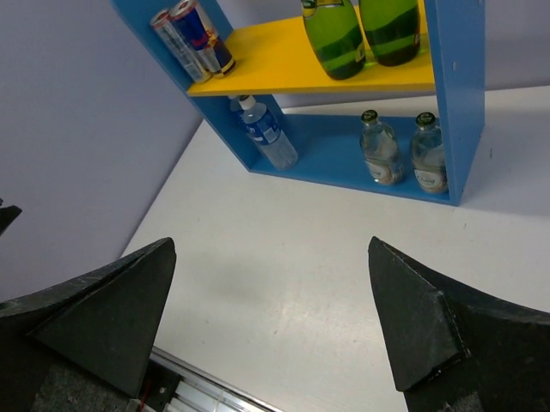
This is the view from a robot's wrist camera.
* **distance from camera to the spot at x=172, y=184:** 102.1 cm.
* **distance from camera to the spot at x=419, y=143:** 52.5 cm.
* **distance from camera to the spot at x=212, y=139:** 105.4 cm.
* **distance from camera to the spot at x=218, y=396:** 59.5 cm.
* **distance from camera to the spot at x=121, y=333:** 10.2 cm.
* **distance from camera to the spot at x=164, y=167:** 105.8 cm.
